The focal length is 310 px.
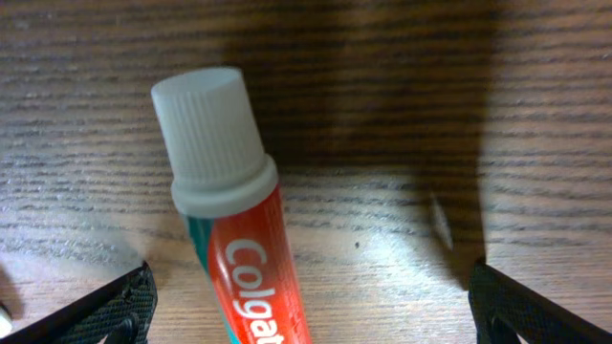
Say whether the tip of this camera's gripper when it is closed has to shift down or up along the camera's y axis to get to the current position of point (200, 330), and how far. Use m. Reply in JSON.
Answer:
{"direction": "down", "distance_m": 0.022}

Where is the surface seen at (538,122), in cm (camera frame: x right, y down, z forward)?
(5.4, -1.1, 7.1)

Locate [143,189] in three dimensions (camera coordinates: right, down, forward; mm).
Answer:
(-41, 5, 80)

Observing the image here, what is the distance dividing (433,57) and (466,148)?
0.024m

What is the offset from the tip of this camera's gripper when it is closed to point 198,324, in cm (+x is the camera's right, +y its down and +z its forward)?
(-3.6, 1.9, 1.3)

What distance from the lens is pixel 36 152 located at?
0.075 meters

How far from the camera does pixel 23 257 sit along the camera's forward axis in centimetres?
9.2

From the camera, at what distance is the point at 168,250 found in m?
0.091

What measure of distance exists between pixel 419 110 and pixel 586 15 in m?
0.035

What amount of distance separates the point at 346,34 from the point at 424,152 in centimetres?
3.3

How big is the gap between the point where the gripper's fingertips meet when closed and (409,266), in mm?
33

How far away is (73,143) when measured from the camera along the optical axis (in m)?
0.074

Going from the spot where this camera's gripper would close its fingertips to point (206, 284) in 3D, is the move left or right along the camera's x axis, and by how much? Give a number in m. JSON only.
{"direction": "left", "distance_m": 0.030}

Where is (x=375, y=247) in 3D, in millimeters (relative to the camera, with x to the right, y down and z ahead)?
(21, 22, 90)

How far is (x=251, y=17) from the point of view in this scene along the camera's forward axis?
0.199 feet

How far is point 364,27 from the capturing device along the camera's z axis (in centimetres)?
6.1

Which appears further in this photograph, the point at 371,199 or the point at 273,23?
the point at 371,199

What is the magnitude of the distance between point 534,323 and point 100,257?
0.114 m

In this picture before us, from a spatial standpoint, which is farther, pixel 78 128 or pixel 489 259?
pixel 489 259

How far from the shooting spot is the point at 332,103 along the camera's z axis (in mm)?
69

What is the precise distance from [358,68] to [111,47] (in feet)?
0.168

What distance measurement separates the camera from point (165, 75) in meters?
0.066

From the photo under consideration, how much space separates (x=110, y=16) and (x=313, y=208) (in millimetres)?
62

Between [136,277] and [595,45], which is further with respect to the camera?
[136,277]

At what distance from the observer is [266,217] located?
62mm
